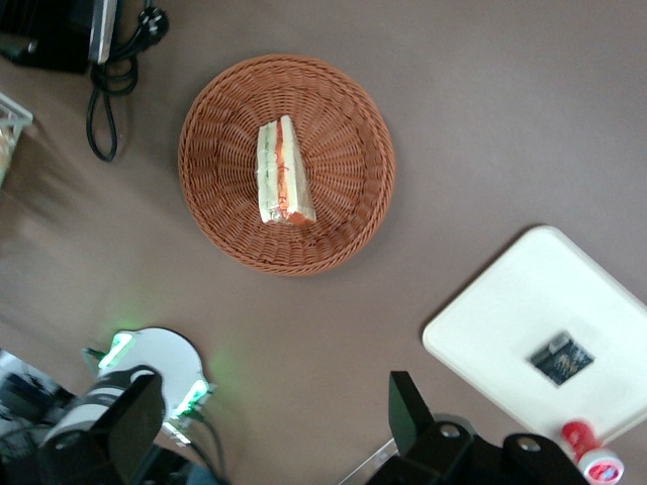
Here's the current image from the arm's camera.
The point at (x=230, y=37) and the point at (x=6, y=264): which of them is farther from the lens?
The point at (x=6, y=264)
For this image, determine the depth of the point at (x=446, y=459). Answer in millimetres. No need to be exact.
94 mm
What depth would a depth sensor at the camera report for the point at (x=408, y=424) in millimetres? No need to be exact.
117 mm
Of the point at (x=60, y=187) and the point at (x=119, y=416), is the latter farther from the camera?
No
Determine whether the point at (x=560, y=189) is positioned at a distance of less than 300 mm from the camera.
No
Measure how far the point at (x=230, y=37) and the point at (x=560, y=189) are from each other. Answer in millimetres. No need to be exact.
501 mm
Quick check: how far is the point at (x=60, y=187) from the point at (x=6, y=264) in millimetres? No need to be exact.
195 mm
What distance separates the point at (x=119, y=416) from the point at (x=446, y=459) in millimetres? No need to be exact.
92 mm
